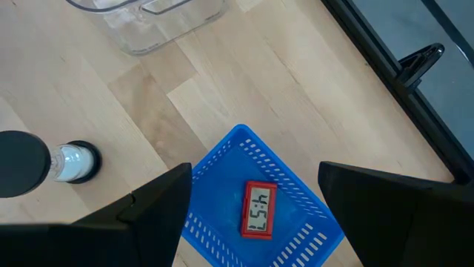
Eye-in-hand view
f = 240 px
Question: How far should the hand move laterally to line up with the blue tray at [221, 148]? (in inches) Round it. Say it as you would aloud.
Answer: Left: one inch.

Question: Would moving the gripper 3 inches in its pointing direction leave it still before the blue tray at [221, 148]? Reply YES or NO.
Answer: YES.

